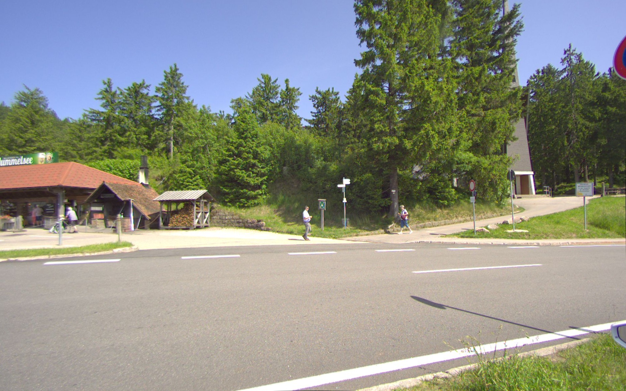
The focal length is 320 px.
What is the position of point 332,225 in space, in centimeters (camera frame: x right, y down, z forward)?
(111, 172, 2087)

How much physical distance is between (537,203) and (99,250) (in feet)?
110

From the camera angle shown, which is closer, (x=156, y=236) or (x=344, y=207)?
(x=156, y=236)

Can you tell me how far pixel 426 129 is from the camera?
58.1 feet

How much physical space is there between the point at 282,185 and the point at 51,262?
2025cm

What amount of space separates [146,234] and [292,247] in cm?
1266

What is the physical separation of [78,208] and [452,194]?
29.9 m

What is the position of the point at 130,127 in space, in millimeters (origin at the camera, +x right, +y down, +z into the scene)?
(-33778, -12283, 58725)

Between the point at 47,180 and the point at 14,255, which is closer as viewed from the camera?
the point at 14,255

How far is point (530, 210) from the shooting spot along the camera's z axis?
24.1m

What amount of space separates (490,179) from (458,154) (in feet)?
23.1

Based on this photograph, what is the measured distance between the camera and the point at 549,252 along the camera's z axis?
10162mm

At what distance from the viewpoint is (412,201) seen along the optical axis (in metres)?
23.1

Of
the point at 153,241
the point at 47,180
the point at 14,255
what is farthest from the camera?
the point at 47,180

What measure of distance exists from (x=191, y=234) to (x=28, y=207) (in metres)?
19.9

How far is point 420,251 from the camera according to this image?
33.4ft

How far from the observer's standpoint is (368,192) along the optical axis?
21.2m

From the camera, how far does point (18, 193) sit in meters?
26.6

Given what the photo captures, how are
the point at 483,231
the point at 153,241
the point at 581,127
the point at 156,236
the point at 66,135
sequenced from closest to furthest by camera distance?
the point at 153,241 < the point at 483,231 < the point at 156,236 < the point at 581,127 < the point at 66,135

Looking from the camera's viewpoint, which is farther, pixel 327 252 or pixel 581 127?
pixel 581 127

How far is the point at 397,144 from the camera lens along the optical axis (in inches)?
793

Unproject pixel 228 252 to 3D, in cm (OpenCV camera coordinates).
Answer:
(-246, 149, 910)

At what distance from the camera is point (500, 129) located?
2318 centimetres
